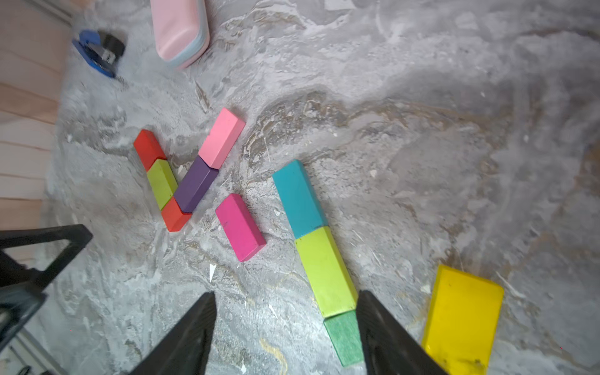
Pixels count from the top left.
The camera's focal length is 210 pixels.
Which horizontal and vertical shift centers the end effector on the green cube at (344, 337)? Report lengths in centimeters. Translate 4 centimetres right and 8 centimetres down.
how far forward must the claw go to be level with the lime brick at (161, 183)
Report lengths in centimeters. The lime brick at (161, 183) is 18 centimetres ahead.
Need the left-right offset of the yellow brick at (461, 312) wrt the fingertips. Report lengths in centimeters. 11 centimetres right to line up with the yellow brick at (461, 312).
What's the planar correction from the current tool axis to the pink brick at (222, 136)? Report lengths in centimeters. 8 centimetres left and 3 centimetres up in the gripper's own frame.
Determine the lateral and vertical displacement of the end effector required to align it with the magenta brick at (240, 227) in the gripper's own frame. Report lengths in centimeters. To center the magenta brick at (240, 227) on the tool axis, the gripper moves 5 centimetres left and 4 centimetres down.
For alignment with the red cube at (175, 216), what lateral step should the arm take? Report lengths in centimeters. 14 centimetres left.
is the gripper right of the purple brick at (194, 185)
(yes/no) Yes
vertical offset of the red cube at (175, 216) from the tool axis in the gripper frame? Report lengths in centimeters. The up/down offset of the red cube at (175, 216) from the tool axis, in the gripper frame, is 6 centimetres down.
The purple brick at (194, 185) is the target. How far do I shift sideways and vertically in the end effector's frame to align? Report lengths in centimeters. In the end effector's frame, pointing the fingers straight at the purple brick at (194, 185) calls for a shift of 11 centimetres left and 2 centimetres down.
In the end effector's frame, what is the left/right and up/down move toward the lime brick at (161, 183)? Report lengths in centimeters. The alignment correction needed for the lime brick at (161, 183) in the end effector's frame is 17 centimetres left and 3 centimetres down.
